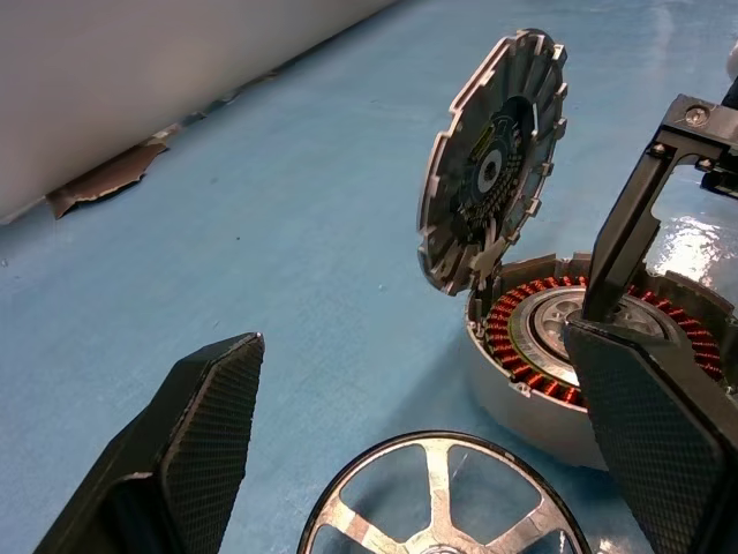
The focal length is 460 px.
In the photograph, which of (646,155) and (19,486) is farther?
(19,486)

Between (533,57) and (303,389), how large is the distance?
0.496 ft

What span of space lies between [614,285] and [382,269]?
4.75 inches

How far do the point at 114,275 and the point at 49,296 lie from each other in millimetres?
44

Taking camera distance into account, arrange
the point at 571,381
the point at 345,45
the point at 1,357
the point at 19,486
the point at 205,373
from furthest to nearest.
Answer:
the point at 345,45
the point at 1,357
the point at 19,486
the point at 571,381
the point at 205,373

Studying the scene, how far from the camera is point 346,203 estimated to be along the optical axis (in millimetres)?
298

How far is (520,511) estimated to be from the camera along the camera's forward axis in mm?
146

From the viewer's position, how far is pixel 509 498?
5.90 inches

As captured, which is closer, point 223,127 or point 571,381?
point 571,381

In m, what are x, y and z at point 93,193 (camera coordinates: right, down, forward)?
(-0.244, -0.080, 0.399)

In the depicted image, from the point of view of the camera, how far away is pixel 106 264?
304 millimetres

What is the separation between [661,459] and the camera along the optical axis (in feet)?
0.229

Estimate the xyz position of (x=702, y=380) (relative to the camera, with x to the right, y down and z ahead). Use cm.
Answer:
(5.1, 1.5, 6.8)

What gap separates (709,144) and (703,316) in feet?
0.207

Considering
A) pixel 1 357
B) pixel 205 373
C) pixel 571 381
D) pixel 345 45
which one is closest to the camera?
pixel 205 373

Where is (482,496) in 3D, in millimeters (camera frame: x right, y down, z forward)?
(39, 72, 152)

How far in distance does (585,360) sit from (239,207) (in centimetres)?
27.1

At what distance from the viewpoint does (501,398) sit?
0.154 m

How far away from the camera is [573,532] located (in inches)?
4.81

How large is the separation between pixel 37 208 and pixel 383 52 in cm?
37.4

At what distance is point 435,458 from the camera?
13.3 cm

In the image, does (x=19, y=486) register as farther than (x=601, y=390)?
Yes

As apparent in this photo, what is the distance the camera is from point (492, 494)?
0.152 m
